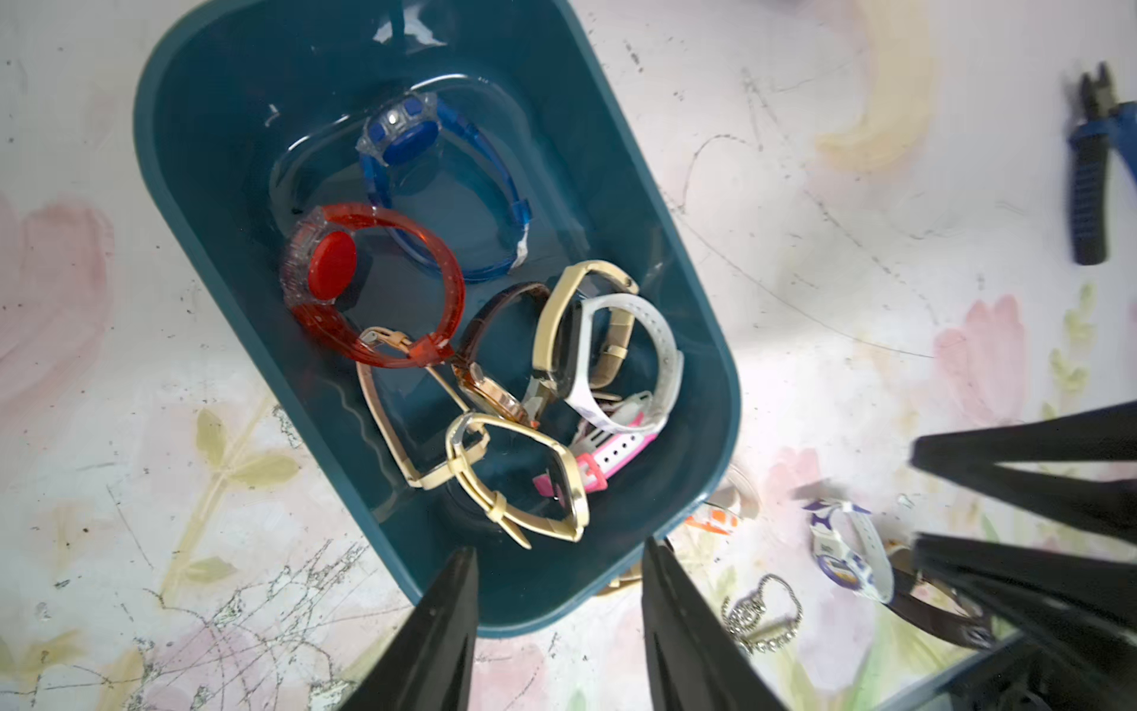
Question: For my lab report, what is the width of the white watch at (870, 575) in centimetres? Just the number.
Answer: 4.5

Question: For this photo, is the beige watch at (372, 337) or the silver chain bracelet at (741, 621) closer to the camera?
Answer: beige watch

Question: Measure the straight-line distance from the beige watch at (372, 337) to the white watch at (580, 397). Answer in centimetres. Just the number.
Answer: 10.0

